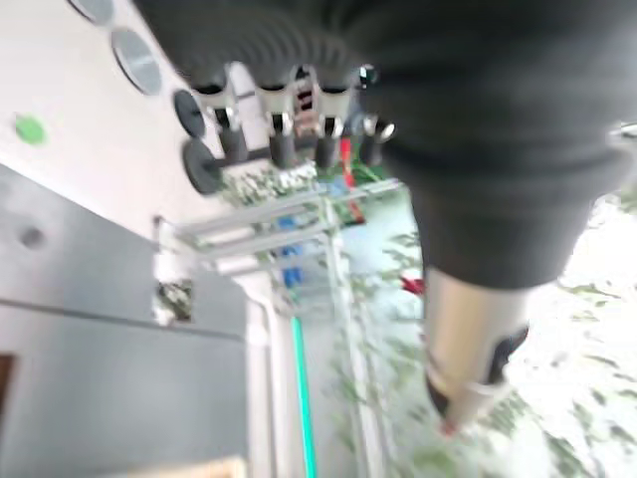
camera range to the point at (388,76) - 62 millimetres
camera distance the point at (198,164) minus the point at (552,215) - 1285 millimetres
lens-to-point at (498,371) distance - 108 millimetres
farther object (the point at (202,309) | the point at (362,147)) - the point at (202,309)
spatial distance the point at (202,309) to the point at (552,215) - 538 millimetres
